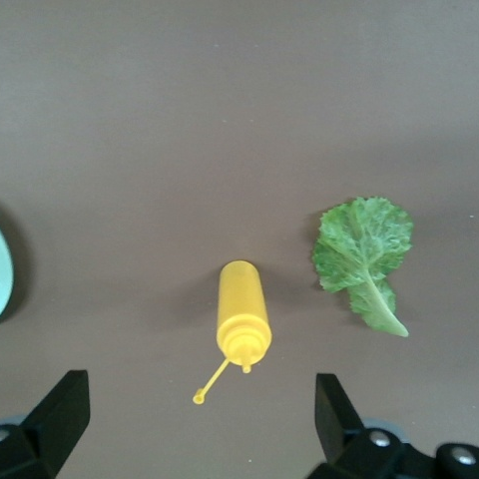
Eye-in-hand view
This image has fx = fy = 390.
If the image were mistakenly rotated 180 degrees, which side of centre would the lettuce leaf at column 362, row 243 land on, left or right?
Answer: Left.
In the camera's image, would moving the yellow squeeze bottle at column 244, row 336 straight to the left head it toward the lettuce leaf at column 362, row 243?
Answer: No.
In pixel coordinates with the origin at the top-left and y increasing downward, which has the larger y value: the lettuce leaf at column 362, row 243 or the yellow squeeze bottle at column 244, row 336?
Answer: The yellow squeeze bottle.
